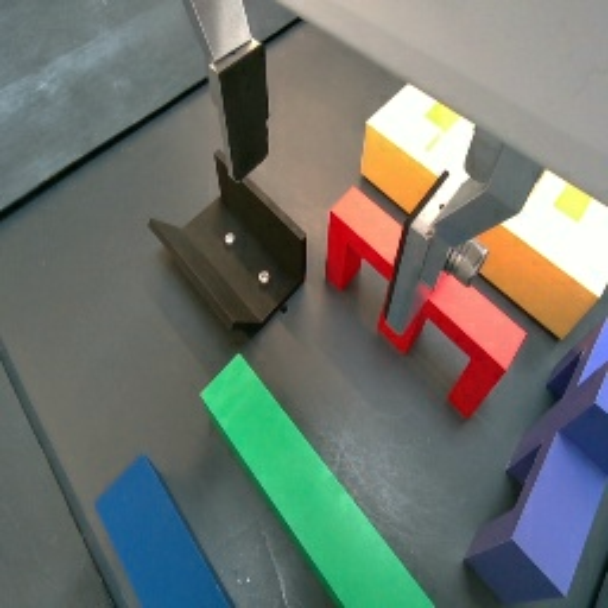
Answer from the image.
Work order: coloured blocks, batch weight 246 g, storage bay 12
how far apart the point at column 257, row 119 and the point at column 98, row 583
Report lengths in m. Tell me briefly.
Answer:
They're about 0.239 meters apart.
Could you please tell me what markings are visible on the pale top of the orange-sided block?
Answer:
Yellow square-like patches
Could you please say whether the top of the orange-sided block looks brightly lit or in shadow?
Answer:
Brightly lit
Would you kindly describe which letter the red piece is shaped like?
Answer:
A capital E
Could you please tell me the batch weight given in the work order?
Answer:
246 g
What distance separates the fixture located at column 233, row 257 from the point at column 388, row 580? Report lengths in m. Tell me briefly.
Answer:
Approximately 0.241 meters.
